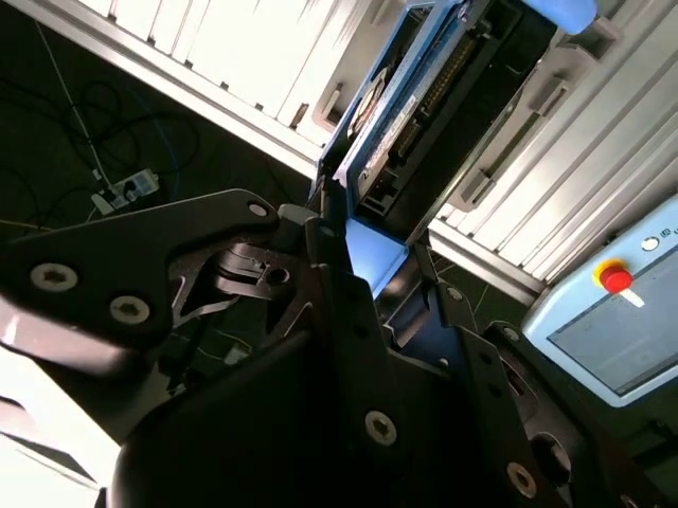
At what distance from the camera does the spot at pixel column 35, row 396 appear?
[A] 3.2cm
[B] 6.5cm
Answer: B
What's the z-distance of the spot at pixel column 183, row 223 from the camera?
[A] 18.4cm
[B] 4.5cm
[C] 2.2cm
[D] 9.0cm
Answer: D
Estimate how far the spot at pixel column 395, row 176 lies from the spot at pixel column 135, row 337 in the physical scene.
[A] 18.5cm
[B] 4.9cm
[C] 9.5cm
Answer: C
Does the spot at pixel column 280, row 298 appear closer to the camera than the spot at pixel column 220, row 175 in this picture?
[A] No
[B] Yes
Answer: B
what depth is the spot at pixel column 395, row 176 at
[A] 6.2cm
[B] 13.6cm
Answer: B
